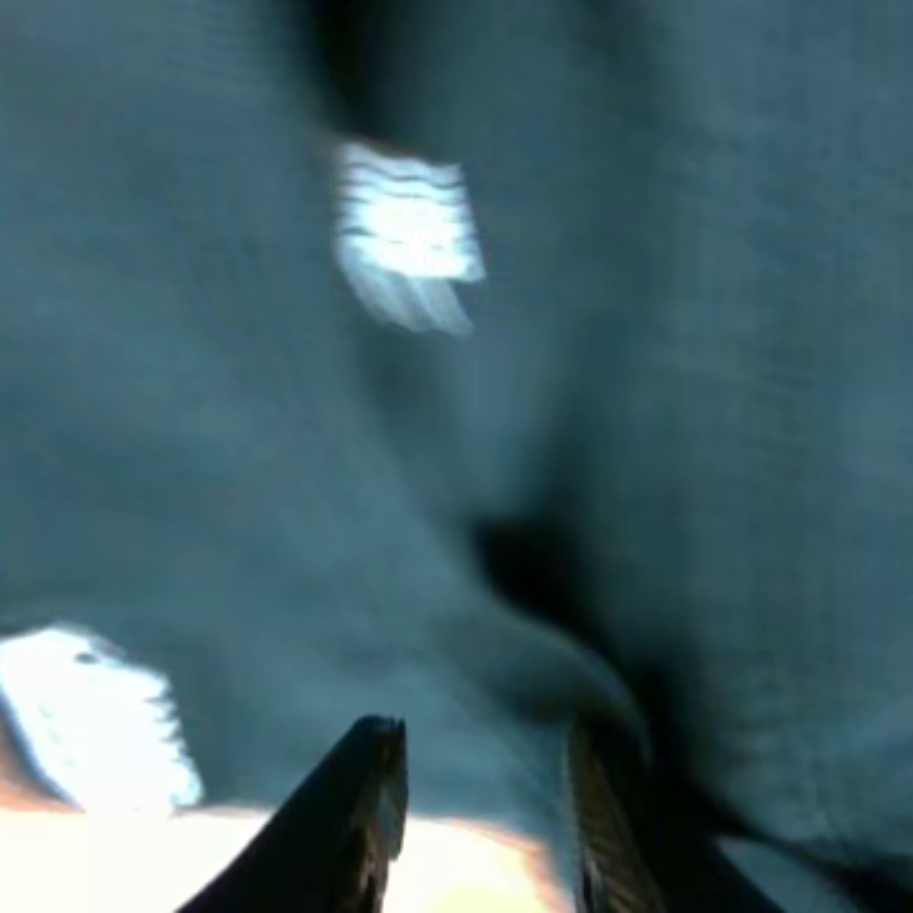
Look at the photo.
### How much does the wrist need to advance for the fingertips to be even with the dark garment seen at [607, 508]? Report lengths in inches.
The dark garment lies ahead of the gripper tips, along the gripper axis, by 1.0 inches.

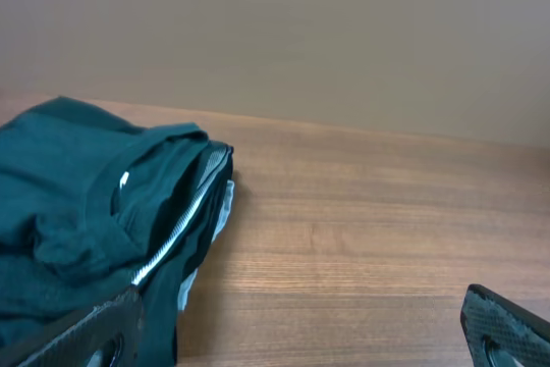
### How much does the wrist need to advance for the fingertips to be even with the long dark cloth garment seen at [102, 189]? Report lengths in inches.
The long dark cloth garment lies ahead of the gripper tips, along the gripper axis, by 6.7 inches.

